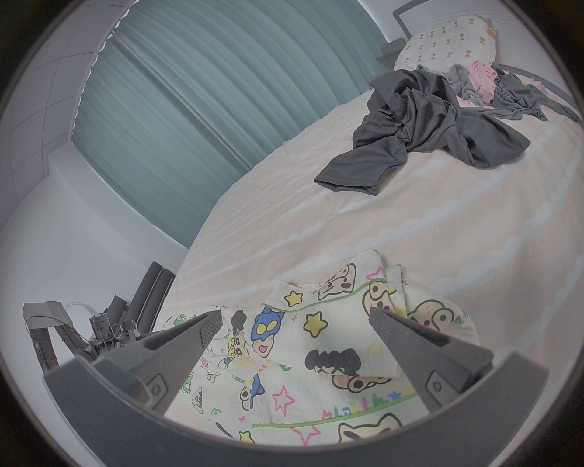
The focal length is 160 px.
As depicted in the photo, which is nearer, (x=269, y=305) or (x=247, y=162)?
(x=269, y=305)

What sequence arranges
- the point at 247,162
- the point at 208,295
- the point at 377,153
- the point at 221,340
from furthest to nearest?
1. the point at 247,162
2. the point at 208,295
3. the point at 377,153
4. the point at 221,340

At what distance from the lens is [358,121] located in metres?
0.44

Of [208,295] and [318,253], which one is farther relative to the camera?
[208,295]

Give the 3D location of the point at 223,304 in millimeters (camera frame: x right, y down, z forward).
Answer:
(-139, 144, 290)

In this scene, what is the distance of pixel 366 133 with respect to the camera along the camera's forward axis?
0.826 feet

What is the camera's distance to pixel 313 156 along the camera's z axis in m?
0.48

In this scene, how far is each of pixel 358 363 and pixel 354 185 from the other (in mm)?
227

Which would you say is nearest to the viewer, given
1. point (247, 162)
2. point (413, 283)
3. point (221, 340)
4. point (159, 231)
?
point (413, 283)

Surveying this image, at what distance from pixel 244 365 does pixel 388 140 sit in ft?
1.32

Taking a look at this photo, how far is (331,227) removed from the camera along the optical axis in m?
0.23

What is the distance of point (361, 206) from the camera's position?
0.22 metres

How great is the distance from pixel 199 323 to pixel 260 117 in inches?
57.28

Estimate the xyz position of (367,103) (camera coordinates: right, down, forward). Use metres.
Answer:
(0.165, -0.282, 0.257)

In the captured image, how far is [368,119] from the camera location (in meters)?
0.24

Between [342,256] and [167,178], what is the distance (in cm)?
200.8

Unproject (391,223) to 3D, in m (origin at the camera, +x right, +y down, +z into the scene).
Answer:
(0.119, -0.012, 0.168)

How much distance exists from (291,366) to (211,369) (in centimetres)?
15.3

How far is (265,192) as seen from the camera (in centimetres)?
54.6

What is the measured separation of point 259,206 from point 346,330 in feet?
1.48

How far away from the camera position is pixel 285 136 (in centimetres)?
121.5

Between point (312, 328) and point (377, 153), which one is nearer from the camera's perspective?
point (312, 328)

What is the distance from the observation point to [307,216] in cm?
28.9
